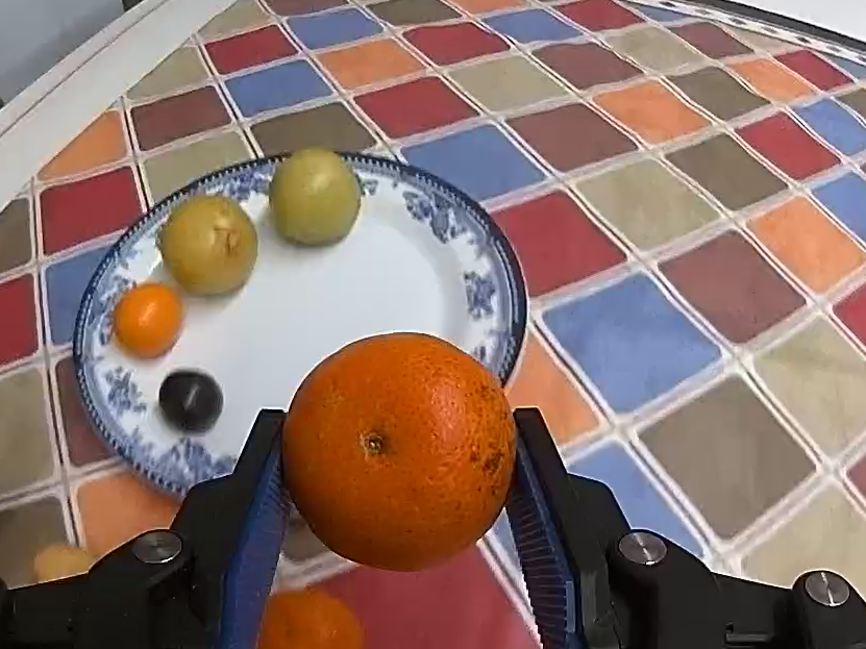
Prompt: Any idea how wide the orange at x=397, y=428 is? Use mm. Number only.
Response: 37

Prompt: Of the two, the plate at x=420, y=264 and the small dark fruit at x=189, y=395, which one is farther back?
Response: plate

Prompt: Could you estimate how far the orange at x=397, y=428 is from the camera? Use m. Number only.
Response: 0.093

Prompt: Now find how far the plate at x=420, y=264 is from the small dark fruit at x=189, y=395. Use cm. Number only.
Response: 13.2

